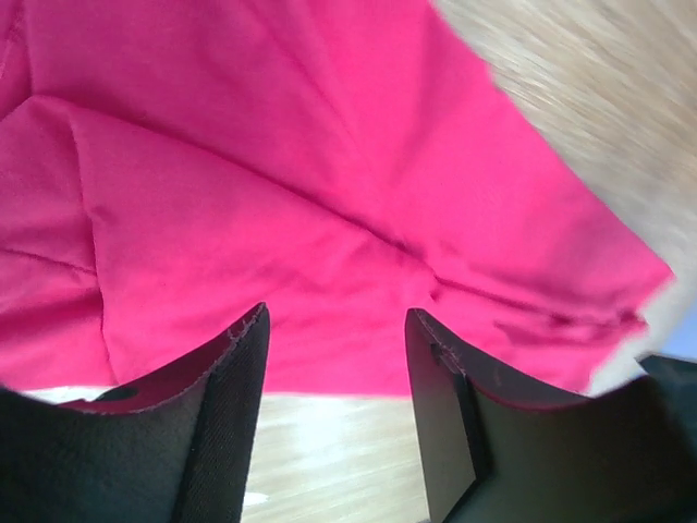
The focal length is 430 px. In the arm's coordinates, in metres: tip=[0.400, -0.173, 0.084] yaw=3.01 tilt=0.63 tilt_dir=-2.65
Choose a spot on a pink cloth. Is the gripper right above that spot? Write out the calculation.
Pink cloth: at (318, 158)
Where the gripper would land: (270, 244)
Error right in the image ~ 0.027 m
Error up in the image ~ 0.035 m
Image right, in the arm's axes = (cos(yaw), sin(yaw)) = (cos(3.01), sin(3.01)) = (-0.991, 0.131)
Image up, in the arm's axes = (-sin(yaw), cos(yaw)) = (-0.131, -0.991)
Move = error right * image right + error up * image up = 0.027 * (-0.991, 0.131) + 0.035 * (-0.131, -0.991) = (-0.031, -0.031) m
Goal = tip + move = (0.400, -0.173) + (-0.031, -0.031) = (0.369, -0.204) m
Length of the move = sqrt((-0.031)**2 + (-0.031)**2) = 0.044 m
Lined up (within 0.02 m)? 0.044 >= 0.02, so no
